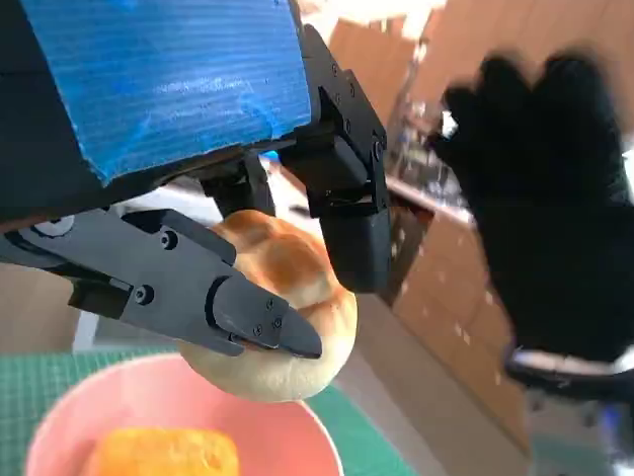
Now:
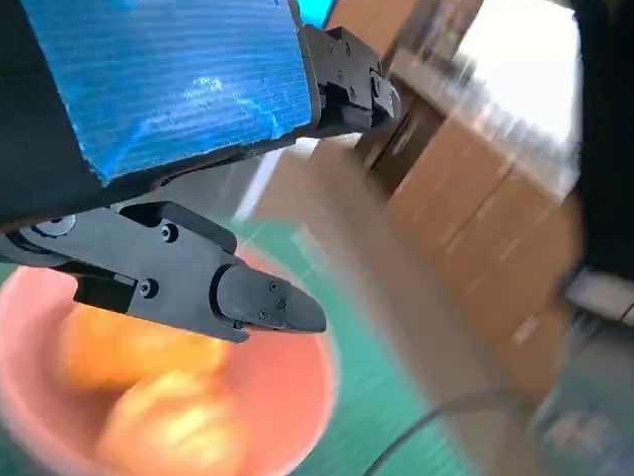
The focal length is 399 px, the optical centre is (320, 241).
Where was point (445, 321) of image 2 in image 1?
[480, 418]
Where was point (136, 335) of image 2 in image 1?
[153, 462]
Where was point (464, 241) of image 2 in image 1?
[479, 329]
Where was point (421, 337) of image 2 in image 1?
[459, 441]
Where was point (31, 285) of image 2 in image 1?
[61, 423]
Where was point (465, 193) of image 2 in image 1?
[469, 281]
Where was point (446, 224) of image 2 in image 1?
[457, 314]
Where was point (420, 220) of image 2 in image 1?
[431, 314]
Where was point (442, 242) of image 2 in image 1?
[457, 333]
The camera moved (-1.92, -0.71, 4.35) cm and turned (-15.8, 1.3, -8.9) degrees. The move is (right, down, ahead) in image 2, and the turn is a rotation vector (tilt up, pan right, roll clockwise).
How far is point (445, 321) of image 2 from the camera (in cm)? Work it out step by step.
Match in image 1: (480, 418)
Lens distortion: small
Corrected for the turn = (480, 418) rotated by (15.8, -1.3, 8.9) degrees = (438, 317)
Parallax in x = 438 - 445 = -7 px, too small to triangulate
Depth ≈ 248.4 cm
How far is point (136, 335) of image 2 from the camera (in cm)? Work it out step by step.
Match in image 1: (153, 462)
Lens distortion: small
Corrected for the turn = (153, 462) rotated by (15.8, -1.3, 8.9) degrees = (137, 311)
Parallax in y = 311 - 335 = -24 px
Pixels from centre = 311 - 241 = 70 px
Depth = (focal length × move down - pixels from centre × move ahead) / parallax = (399 × (-0.71) - 70 × 4.35) / (-24) = (-283.29 - 304.5) / (-24) = -587.79 / (-24) = 24.5 cm
